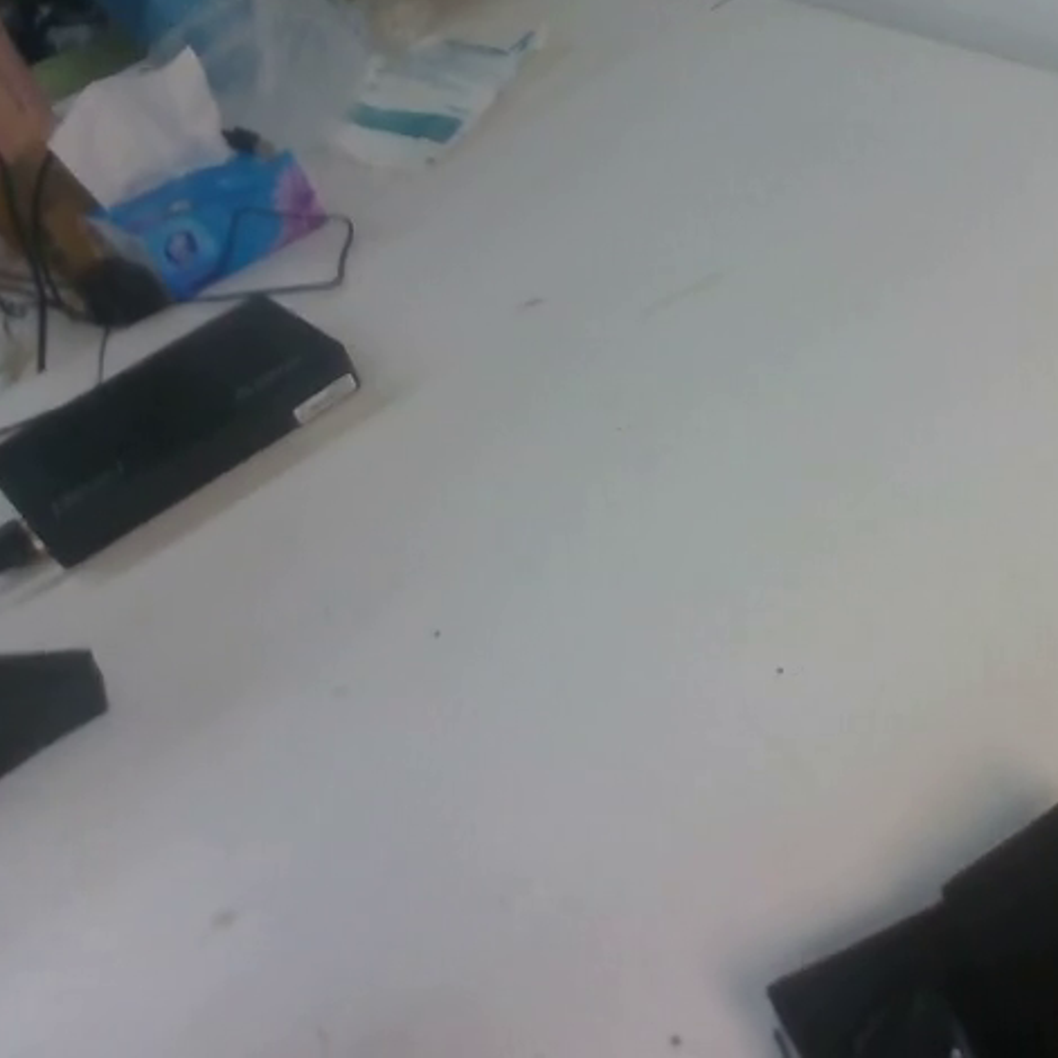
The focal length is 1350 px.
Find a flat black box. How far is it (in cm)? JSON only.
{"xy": [172, 424], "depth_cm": 75.0}
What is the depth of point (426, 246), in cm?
90.3
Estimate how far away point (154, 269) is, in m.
0.910
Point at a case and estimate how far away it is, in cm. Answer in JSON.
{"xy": [942, 978], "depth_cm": 41.7}
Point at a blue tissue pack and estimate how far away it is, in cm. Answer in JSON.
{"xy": [201, 214], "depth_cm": 91.2}
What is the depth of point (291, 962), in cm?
50.9
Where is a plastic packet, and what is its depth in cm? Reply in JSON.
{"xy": [426, 93], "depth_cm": 108.7}
